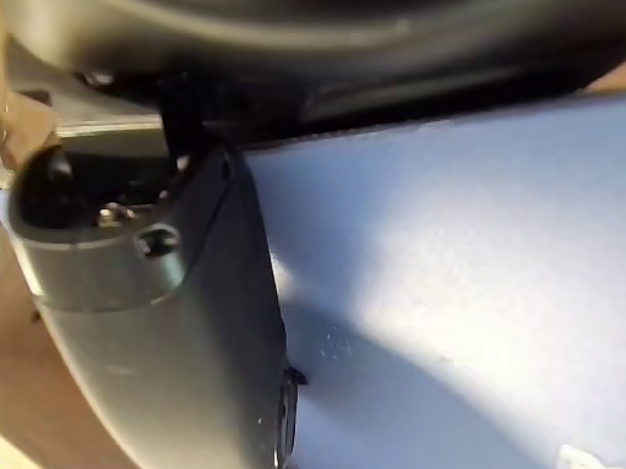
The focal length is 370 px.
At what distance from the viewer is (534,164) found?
52mm

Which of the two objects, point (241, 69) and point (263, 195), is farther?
point (263, 195)

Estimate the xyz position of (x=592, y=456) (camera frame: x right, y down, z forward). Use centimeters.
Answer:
(5.3, 4.2, 6.7)

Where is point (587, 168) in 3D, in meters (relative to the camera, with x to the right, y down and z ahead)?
(0.037, -0.009, 0.050)

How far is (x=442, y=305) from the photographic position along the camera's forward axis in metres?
0.069

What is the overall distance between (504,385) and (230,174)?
65 mm

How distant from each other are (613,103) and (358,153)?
1.37 inches

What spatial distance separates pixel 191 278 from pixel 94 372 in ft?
0.083

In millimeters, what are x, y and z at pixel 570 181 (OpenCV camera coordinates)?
(36, -7, 51)

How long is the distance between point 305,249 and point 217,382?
0.102ft

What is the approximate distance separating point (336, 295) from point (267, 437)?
33 mm

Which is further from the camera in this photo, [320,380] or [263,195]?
[320,380]

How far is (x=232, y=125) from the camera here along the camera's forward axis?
0.206 feet

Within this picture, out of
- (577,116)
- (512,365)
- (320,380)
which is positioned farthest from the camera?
(320,380)

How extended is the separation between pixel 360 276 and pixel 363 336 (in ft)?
0.053

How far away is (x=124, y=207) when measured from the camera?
0.059 m

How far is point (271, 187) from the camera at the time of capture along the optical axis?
7.6 cm

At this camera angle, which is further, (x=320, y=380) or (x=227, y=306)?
(x=320, y=380)

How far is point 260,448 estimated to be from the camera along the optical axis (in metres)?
0.076

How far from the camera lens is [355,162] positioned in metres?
0.065

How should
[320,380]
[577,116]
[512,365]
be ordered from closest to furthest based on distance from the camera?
[577,116], [512,365], [320,380]

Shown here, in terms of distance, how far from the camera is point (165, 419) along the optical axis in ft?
0.219

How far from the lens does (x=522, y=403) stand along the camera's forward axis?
7.0 centimetres
